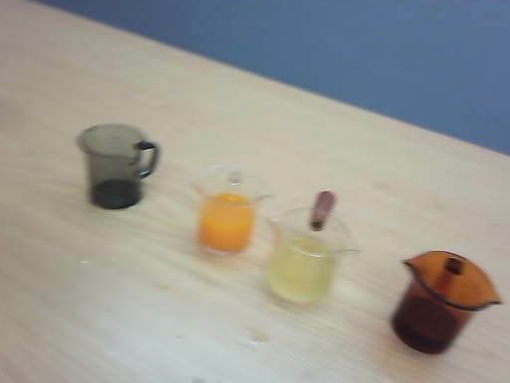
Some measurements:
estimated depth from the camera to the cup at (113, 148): 42.7 cm
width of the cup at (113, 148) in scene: 7.4 cm
